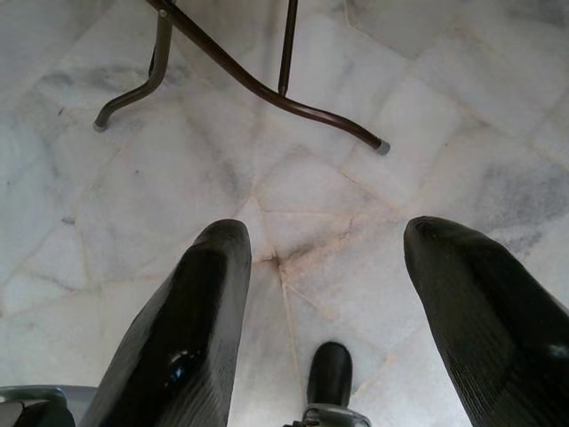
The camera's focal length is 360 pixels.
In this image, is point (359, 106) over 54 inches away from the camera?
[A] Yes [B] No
[B] No
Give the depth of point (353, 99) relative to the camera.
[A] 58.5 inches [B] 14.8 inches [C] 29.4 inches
[C] 29.4 inches
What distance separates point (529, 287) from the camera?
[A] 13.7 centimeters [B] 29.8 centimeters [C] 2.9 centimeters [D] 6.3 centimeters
[D] 6.3 centimeters
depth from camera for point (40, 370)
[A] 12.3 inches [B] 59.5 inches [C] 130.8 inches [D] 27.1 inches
[D] 27.1 inches
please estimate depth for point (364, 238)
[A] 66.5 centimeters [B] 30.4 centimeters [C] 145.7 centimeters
[A] 66.5 centimeters
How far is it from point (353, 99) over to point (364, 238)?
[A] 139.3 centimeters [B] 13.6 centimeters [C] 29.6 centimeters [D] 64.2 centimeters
[C] 29.6 centimeters
